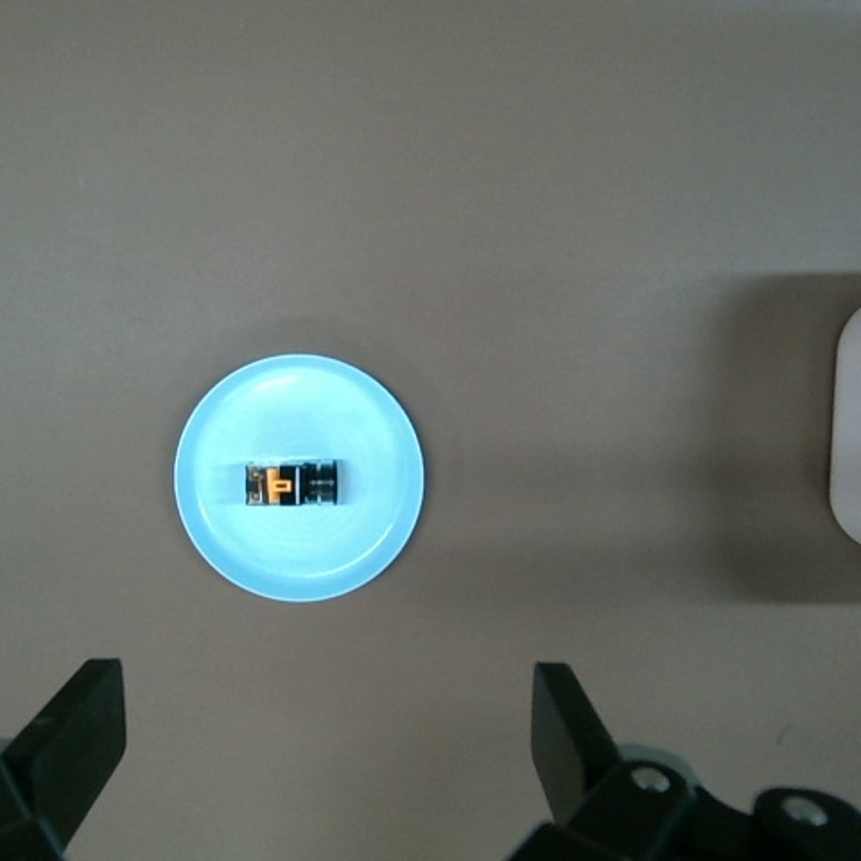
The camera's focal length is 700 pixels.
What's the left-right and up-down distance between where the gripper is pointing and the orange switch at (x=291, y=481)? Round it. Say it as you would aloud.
left: five centimetres; up: zero centimetres
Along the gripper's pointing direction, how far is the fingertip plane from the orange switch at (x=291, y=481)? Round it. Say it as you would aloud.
thirty-four centimetres
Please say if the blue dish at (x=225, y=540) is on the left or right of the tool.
left
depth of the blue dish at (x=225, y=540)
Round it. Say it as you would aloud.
fifty-four centimetres
